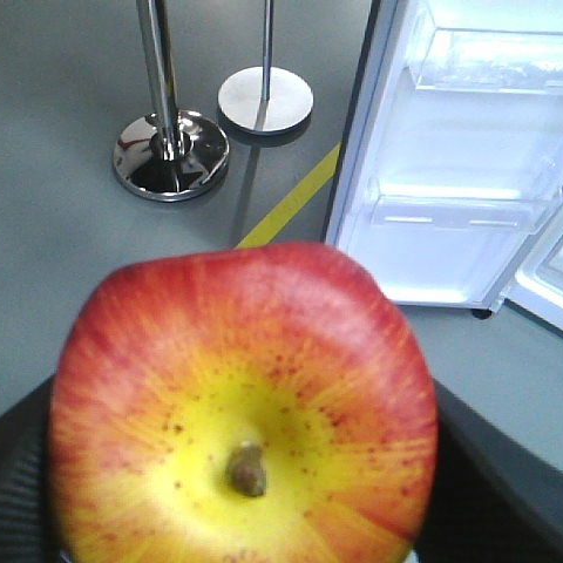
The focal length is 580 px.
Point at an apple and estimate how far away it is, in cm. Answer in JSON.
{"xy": [242, 399], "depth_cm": 9.3}
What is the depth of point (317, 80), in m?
1.80
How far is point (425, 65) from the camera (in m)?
0.68
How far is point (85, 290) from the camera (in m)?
1.35
